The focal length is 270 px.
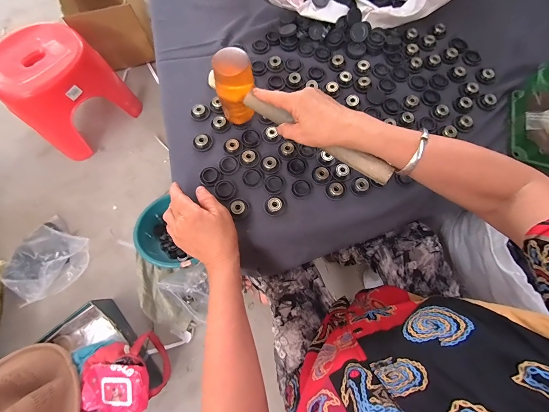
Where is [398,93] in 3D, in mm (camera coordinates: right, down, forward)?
(227, -207, 490)

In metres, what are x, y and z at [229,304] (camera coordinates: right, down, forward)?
(-0.058, 0.127, 0.342)

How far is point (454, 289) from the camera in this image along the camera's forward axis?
0.477 m

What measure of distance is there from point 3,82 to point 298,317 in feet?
3.386

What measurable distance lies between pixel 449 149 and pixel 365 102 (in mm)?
217

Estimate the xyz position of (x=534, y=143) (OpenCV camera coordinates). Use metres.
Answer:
(0.423, -0.102, 0.434)

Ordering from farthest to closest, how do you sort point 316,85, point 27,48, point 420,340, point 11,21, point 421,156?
point 11,21 > point 27,48 > point 316,85 > point 421,156 > point 420,340

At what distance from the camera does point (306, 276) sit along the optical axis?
0.497 metres

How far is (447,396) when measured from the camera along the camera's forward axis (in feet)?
0.707

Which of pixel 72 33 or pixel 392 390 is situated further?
pixel 72 33

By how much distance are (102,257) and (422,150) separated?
0.910 metres

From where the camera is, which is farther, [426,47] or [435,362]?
[426,47]

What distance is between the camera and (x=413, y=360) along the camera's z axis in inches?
10.79

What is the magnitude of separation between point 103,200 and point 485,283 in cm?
108.7

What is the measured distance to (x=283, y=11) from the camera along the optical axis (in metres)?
0.528

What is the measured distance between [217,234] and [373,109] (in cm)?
35.0

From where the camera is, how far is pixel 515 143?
0.455 meters

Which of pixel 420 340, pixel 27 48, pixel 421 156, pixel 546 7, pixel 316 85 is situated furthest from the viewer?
pixel 27 48

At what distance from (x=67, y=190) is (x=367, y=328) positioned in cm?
105.9

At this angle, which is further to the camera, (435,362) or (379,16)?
(379,16)

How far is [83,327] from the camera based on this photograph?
30.29 inches

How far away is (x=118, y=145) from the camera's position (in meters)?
1.008

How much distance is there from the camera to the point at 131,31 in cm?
98.3
